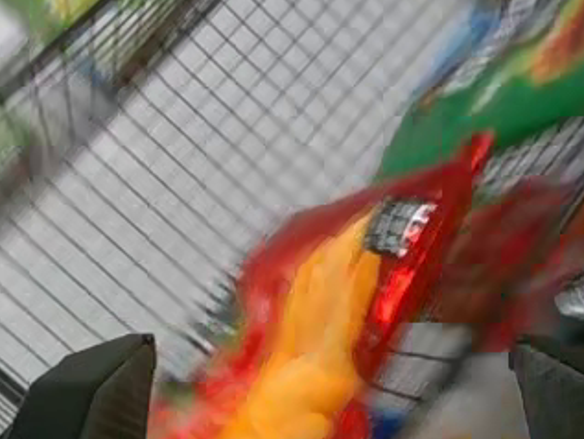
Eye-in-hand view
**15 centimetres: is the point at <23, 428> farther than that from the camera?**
nope

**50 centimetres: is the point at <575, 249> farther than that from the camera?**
nope

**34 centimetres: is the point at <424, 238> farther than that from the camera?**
nope

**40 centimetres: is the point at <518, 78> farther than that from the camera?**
nope

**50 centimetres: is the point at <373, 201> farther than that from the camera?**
nope

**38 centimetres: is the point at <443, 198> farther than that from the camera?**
nope

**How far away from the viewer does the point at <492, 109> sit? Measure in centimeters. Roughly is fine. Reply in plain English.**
The point at <492, 109> appears at a camera distance of 28 centimetres.

